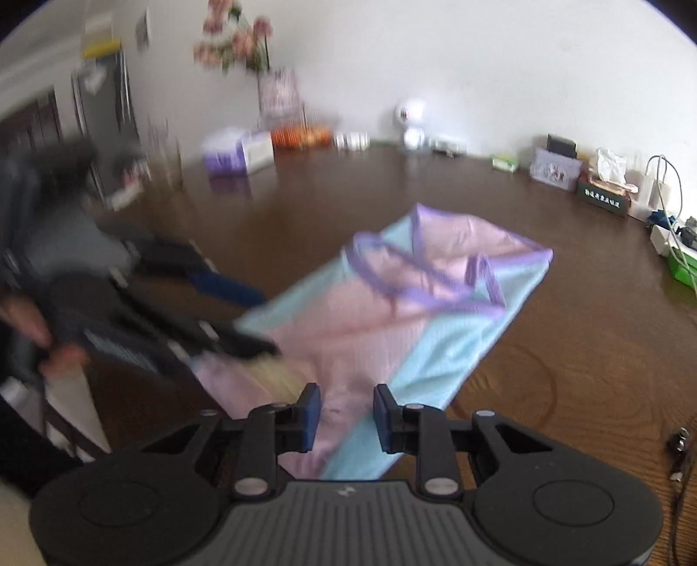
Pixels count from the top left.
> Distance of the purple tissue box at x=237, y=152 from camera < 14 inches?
no
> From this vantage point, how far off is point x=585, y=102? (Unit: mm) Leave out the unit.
407
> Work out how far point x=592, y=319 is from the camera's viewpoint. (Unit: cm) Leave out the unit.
22.7
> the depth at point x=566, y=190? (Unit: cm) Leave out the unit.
48.6
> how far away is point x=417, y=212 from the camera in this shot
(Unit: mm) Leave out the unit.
372
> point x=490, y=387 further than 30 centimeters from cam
no
